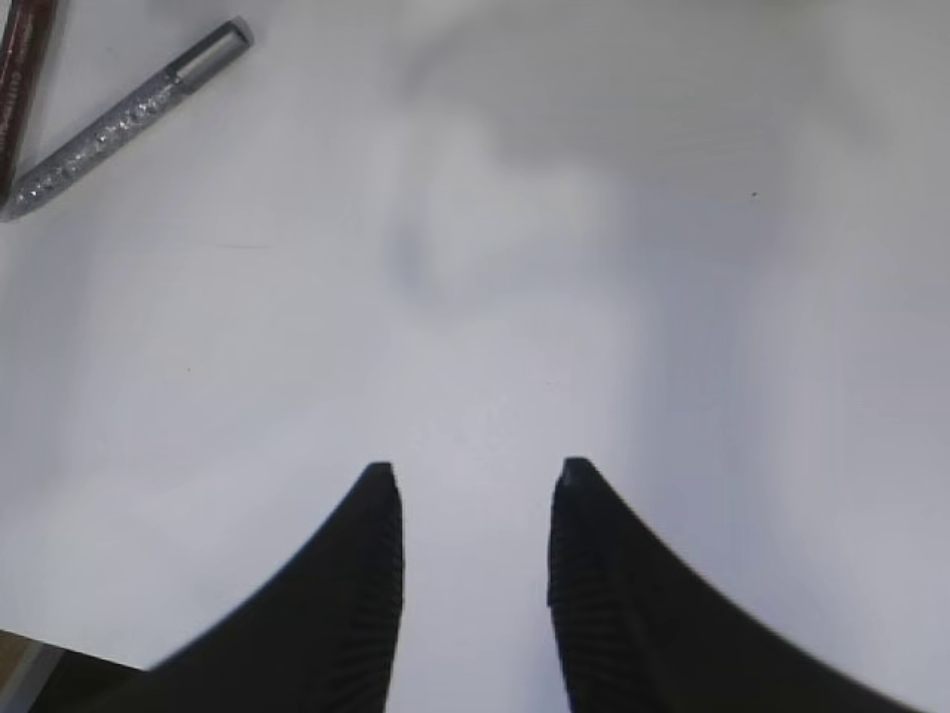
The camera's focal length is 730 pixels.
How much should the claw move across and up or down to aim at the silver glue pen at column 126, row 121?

Just 13.7 cm to the left and 2.6 cm up.

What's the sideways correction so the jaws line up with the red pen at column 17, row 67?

My estimate is 18.5 cm to the left.

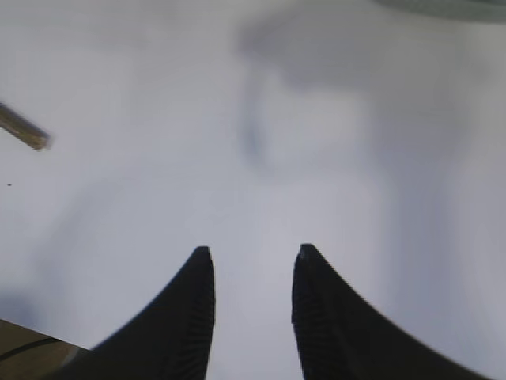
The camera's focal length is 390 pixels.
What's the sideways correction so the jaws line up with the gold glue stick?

My estimate is 19.8 cm to the left.

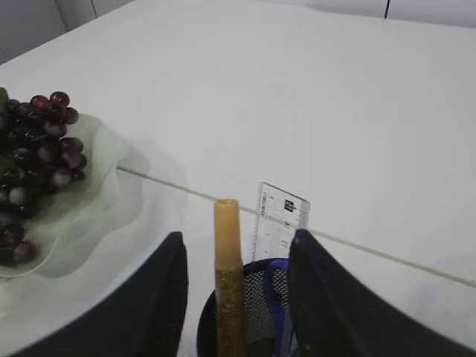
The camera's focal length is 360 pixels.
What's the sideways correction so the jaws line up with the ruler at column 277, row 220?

My estimate is 2.3 cm to the right.

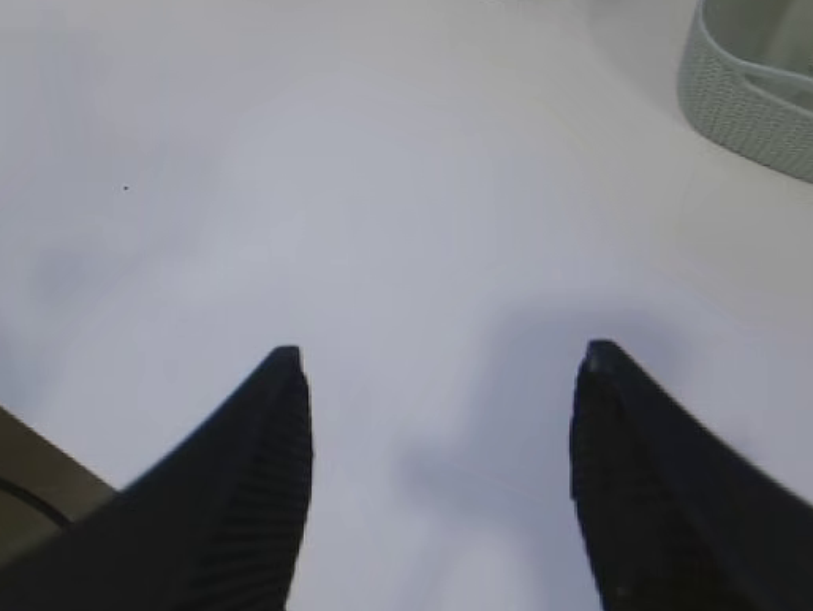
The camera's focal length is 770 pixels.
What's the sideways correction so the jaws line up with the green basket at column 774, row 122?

My estimate is 19.5 cm to the right.

